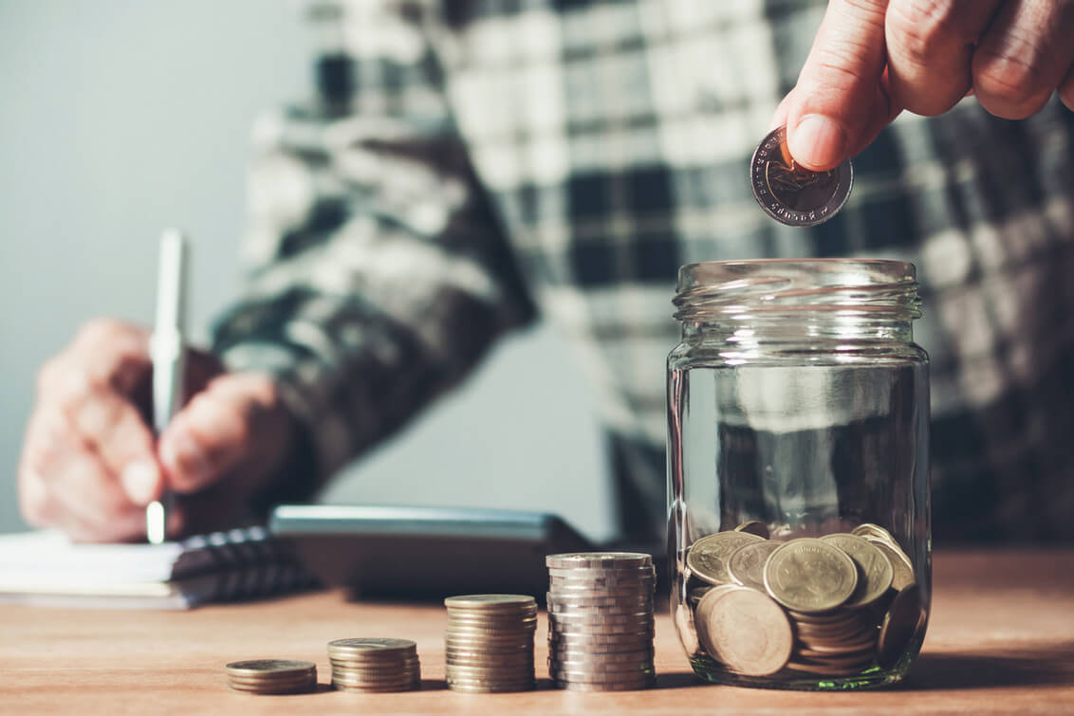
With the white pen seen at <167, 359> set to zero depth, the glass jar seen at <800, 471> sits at -23.4 centimetres.
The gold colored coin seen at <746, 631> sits 39.7 centimetres from the camera.
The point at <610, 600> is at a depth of 40.0 centimetres.
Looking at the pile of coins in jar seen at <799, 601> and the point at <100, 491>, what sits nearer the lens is the pile of coins in jar seen at <799, 601>.
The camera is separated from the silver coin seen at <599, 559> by 40.1 centimetres.
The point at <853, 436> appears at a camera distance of 42.5 centimetres.
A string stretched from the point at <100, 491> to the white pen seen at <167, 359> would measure 5.8 centimetres.
